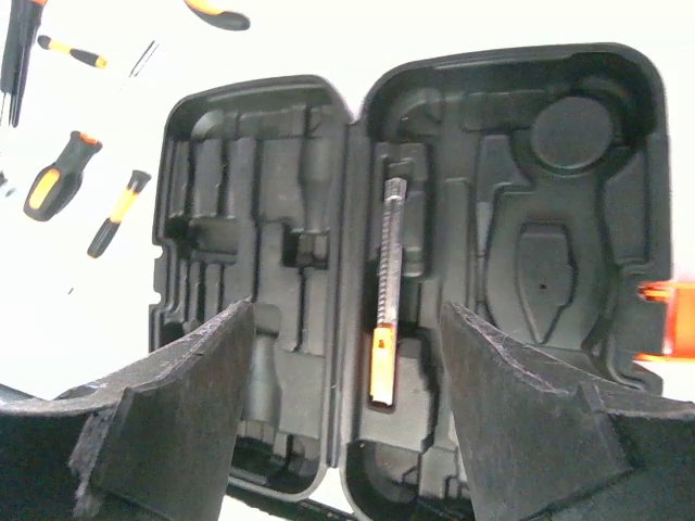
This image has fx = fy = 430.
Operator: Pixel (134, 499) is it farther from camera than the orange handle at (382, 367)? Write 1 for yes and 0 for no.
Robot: 0
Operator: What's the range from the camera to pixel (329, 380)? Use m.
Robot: ~0.243 metres.
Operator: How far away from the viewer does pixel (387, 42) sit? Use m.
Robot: ~0.262 metres.
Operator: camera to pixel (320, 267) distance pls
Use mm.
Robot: ~262 millimetres.
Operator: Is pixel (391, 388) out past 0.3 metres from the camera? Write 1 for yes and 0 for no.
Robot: 0
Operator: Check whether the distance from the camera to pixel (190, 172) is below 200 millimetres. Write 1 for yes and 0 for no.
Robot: 0
